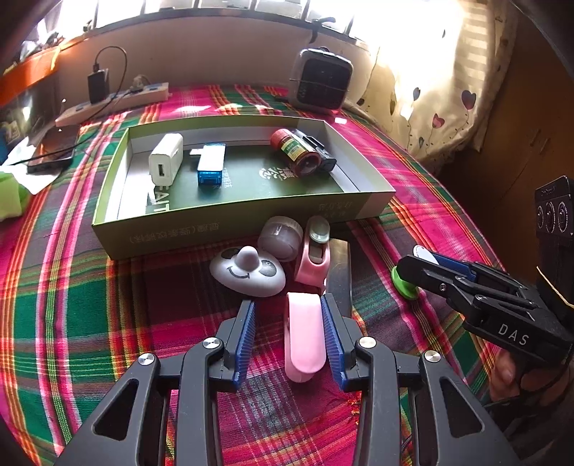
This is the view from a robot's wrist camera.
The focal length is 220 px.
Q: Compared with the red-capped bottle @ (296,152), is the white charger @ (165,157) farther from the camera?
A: no
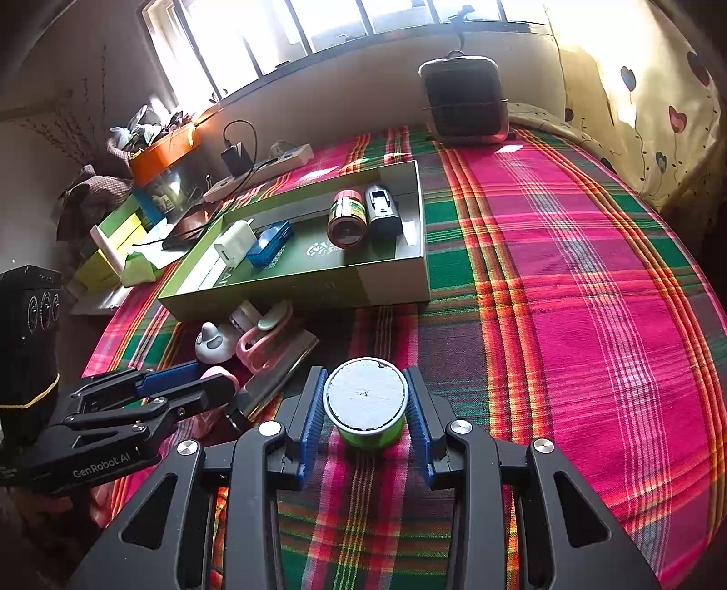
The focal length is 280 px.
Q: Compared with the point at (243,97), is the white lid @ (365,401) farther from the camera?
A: no
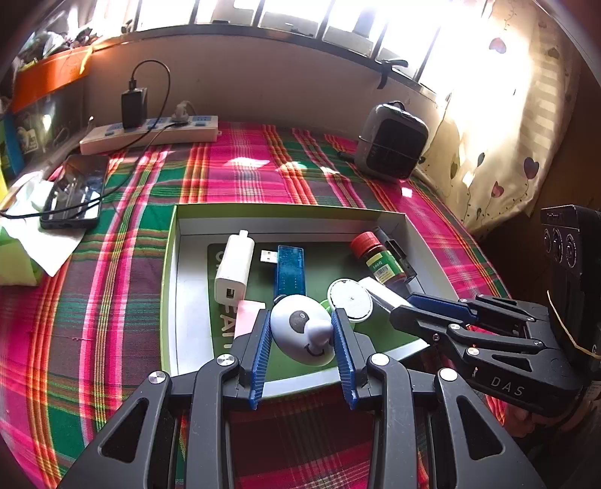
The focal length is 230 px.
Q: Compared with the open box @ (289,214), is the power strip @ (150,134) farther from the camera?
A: yes
